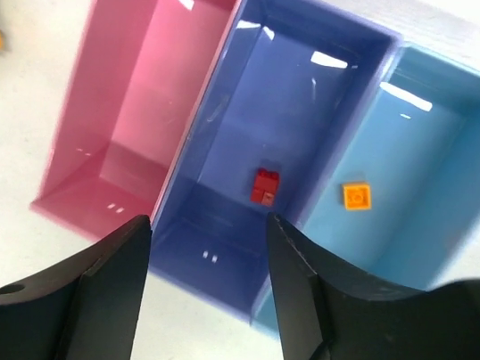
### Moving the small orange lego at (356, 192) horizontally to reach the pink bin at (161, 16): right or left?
Left

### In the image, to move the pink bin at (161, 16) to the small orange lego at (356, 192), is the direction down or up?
Down

